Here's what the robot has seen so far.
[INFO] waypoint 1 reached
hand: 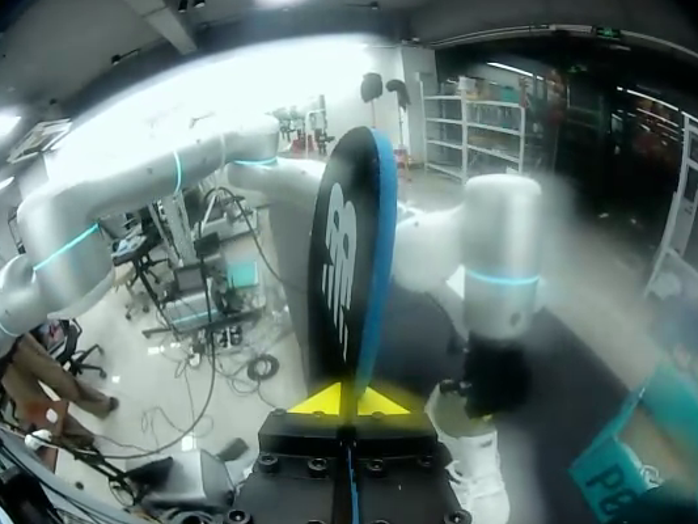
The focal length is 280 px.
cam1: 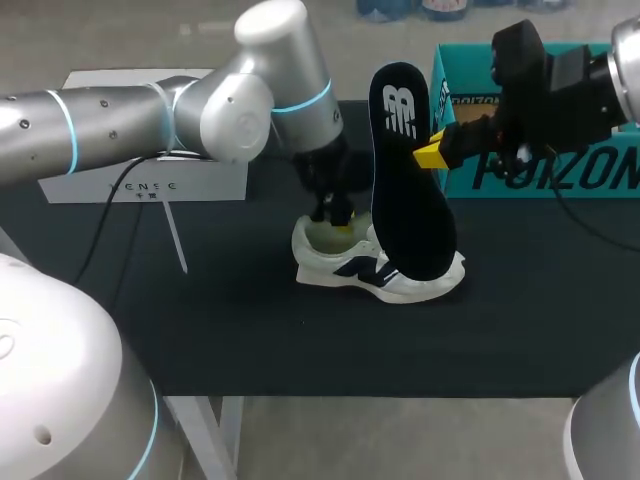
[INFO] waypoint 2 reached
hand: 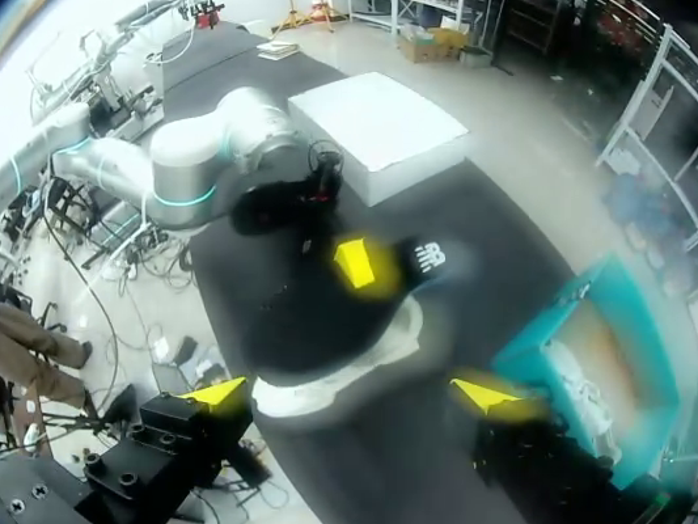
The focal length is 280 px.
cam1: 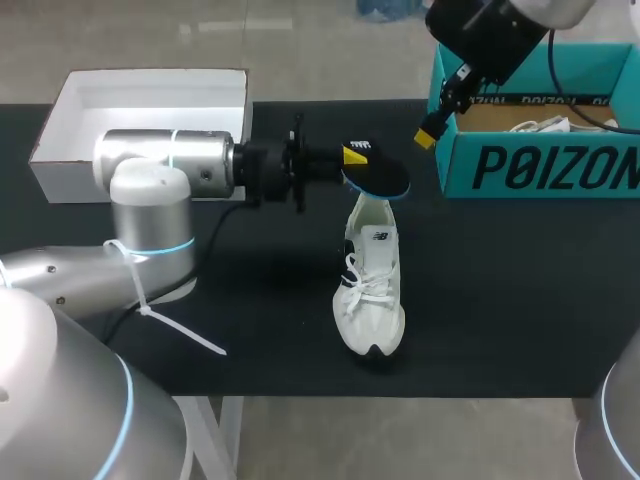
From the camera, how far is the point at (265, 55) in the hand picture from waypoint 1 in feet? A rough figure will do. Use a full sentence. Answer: As far as I can tell, the point at (265, 55) in the hand picture from waypoint 1 is 11ft from the camera.
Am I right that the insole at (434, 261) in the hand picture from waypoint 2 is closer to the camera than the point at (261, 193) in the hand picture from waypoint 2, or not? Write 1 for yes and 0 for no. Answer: 0
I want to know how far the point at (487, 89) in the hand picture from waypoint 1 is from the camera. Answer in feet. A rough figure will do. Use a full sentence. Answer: The camera is separated from the point at (487, 89) in the hand picture from waypoint 1 by 11ft.
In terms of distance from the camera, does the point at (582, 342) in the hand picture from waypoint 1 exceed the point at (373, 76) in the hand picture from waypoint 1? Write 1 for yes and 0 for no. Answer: 0
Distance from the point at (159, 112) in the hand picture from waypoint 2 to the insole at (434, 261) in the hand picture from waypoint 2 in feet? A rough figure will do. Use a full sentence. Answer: The point at (159, 112) in the hand picture from waypoint 2 lies at a distance from the insole at (434, 261) in the hand picture from waypoint 2 of about 12ft.
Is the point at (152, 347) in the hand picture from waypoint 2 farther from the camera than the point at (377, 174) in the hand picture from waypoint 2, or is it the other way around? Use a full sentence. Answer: In terms of distance to the camera, between the point at (152, 347) in the hand picture from waypoint 2 and the point at (377, 174) in the hand picture from waypoint 2 the larger belongs to the point at (152, 347) in the hand picture from waypoint 2.
